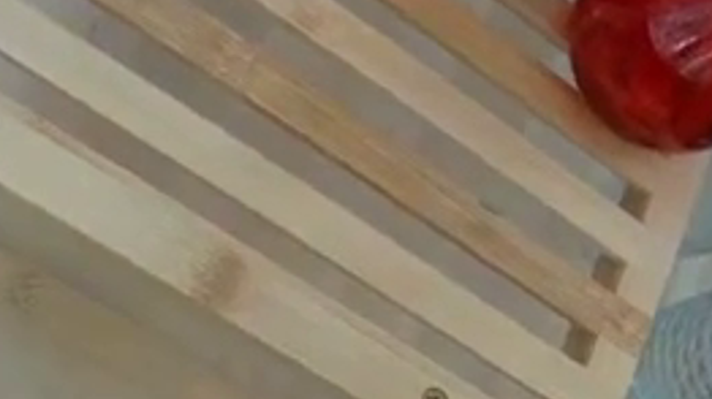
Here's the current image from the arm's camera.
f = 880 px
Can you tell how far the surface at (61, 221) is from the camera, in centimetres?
21.8

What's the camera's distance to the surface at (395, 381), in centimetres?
24.4

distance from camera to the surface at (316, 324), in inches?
9.4

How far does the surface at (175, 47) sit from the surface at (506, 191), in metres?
0.109

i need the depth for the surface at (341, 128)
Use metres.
0.257

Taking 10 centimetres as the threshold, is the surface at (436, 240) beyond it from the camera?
yes

